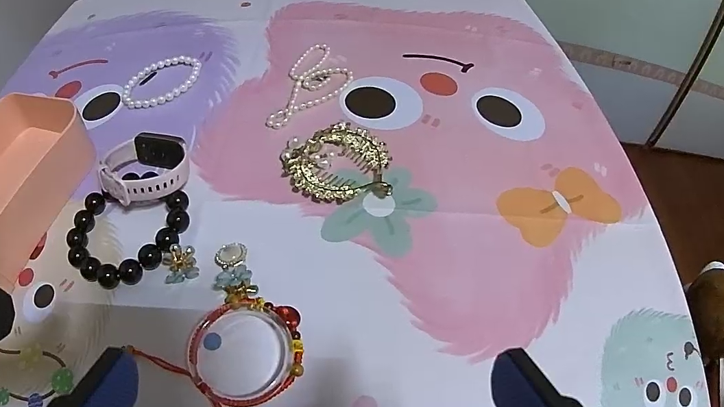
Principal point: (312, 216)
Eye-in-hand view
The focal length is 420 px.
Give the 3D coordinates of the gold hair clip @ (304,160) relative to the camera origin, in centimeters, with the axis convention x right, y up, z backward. (-0.7, 4.7, -29.0)
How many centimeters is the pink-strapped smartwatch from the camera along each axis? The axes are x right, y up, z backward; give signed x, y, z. (-11.3, 5.4, -28.7)
